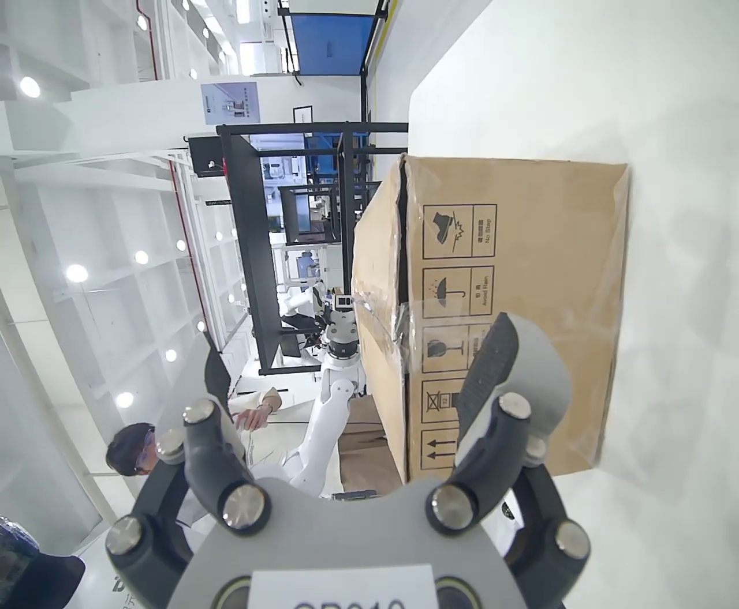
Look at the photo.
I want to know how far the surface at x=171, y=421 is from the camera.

7.7 centimetres.

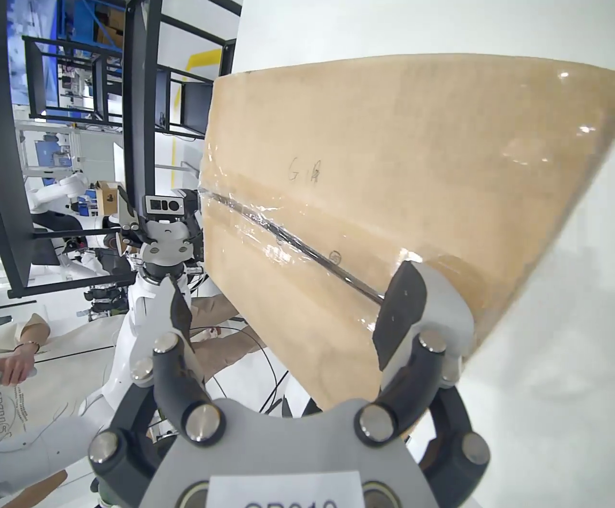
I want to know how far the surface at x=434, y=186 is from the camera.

11.0 centimetres.

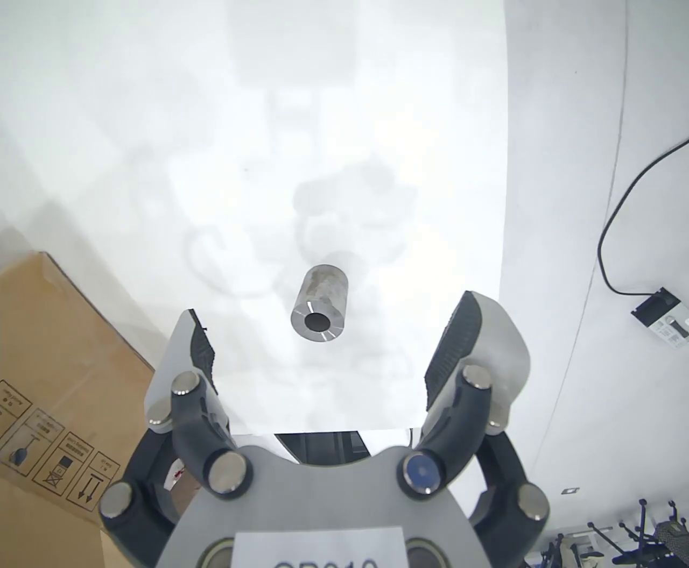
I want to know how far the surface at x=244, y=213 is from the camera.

19.0 centimetres.

